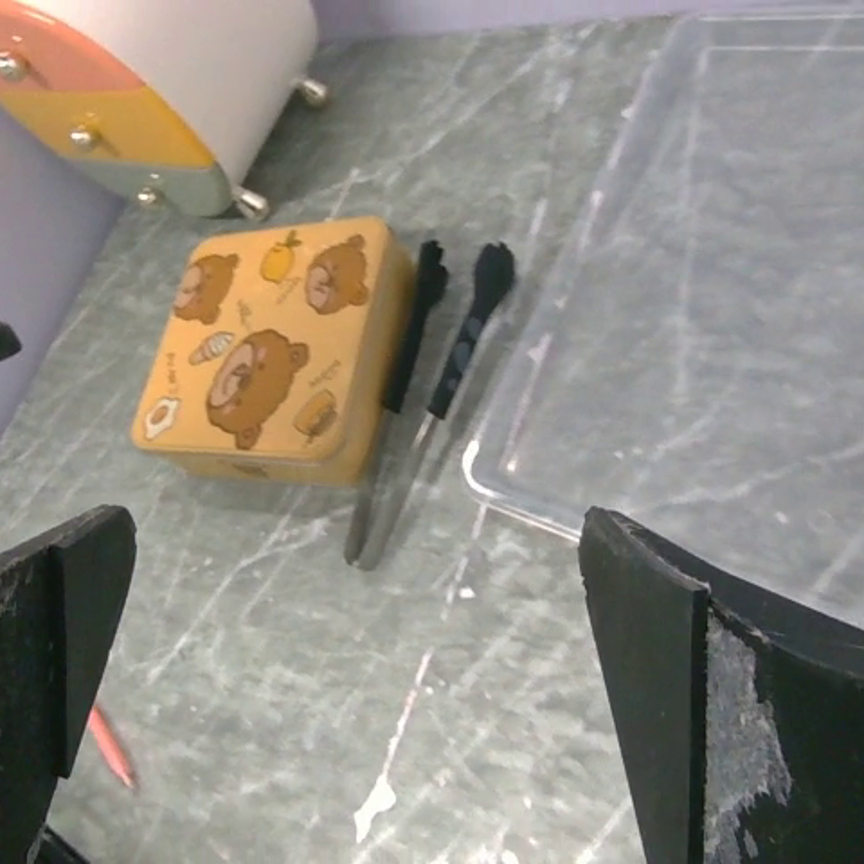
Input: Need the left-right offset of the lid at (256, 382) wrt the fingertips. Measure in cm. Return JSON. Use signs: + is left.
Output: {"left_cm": 8}
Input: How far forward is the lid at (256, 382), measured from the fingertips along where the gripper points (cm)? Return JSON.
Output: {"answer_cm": 29}
